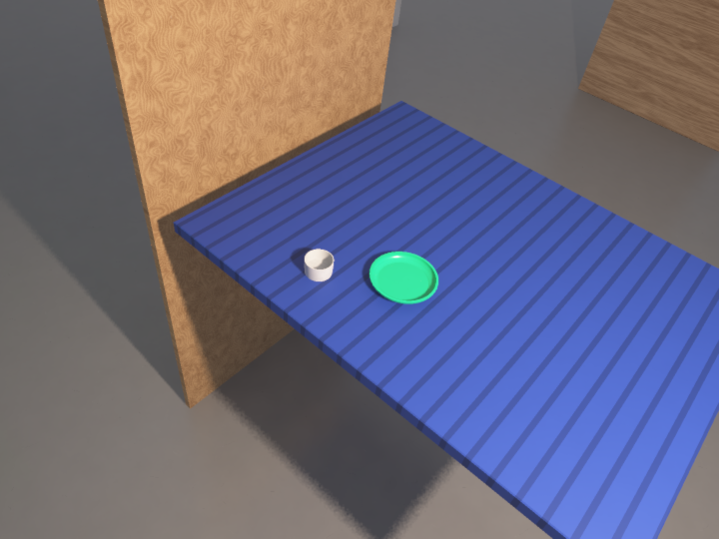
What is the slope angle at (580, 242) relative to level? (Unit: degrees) 0
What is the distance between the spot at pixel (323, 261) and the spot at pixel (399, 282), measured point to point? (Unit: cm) 15.8
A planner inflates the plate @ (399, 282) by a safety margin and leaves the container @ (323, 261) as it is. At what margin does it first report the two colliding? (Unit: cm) 7.2
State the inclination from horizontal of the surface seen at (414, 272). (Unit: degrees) 1
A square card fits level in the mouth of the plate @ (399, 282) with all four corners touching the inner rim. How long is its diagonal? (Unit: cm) 12.6
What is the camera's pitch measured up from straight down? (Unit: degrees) 44
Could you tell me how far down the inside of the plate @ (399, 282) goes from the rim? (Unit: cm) 1.3
